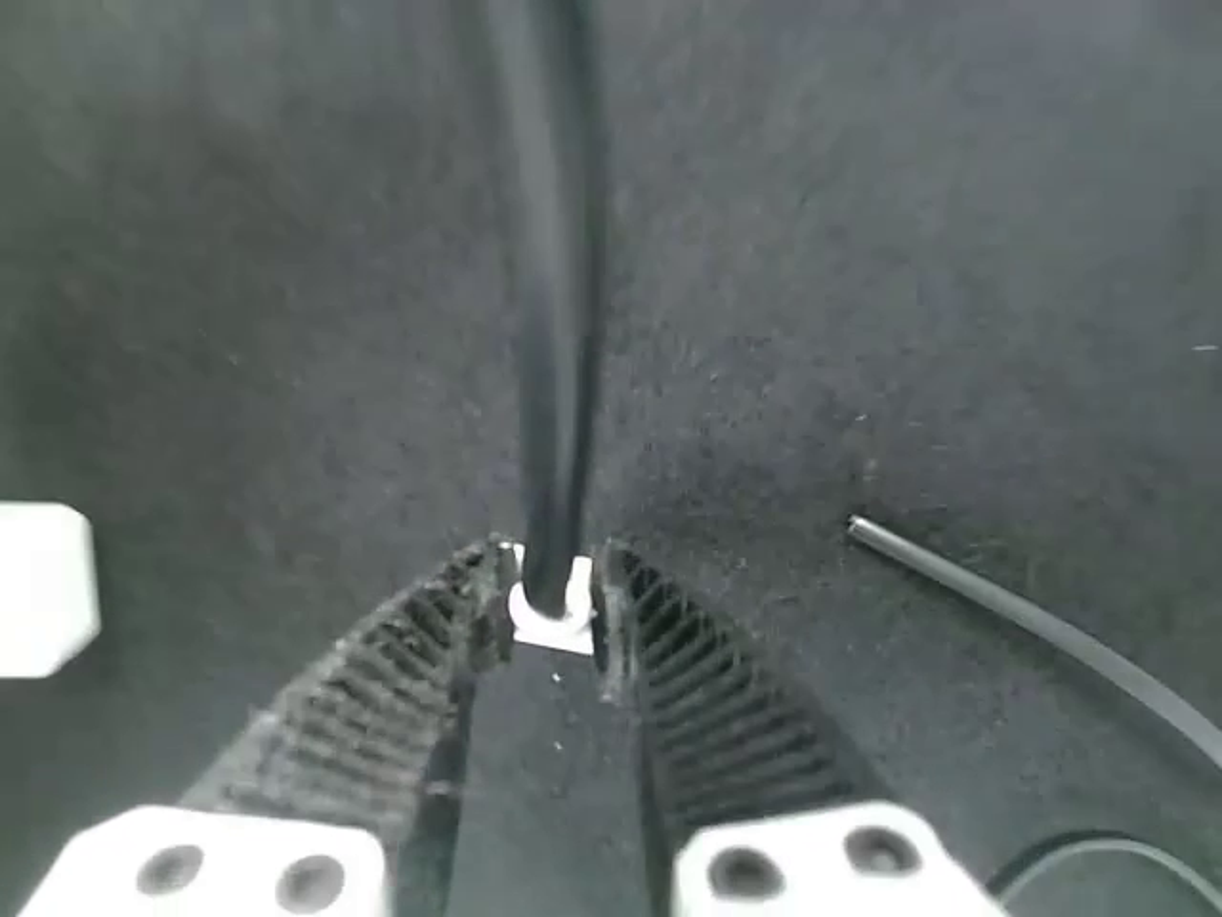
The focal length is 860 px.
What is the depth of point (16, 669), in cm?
16.1
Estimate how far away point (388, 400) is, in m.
0.168
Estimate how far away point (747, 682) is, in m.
0.099
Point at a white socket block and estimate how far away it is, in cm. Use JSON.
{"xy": [37, 589], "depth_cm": 16.5}
